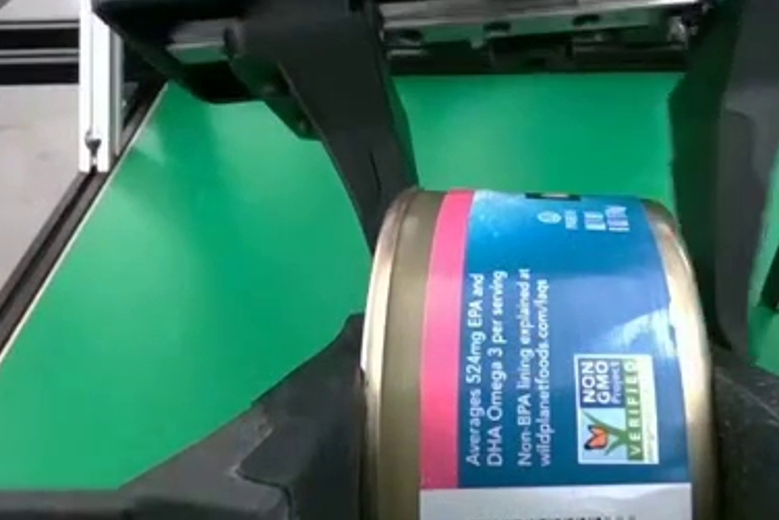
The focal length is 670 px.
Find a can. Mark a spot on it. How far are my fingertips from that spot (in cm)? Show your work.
Where the fingertips would meet: pixel (521, 349), depth ≈ 10.9 cm
Can: pixel (539, 460), depth ≈ 8.0 cm
Forward = object depth - fingertip depth = 8.0 - 10.9 = -2.9 cm
Right of the fingertips ≈ -0.1 cm
Down from the fingertips ≈ 0.9 cm
Distance = √(forward² + right² + down²) = √((-2.9)² + (-0.1)² + 0.9²) = 3.0 cm
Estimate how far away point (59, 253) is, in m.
0.377
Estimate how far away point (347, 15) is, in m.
0.130
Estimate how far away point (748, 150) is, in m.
0.130
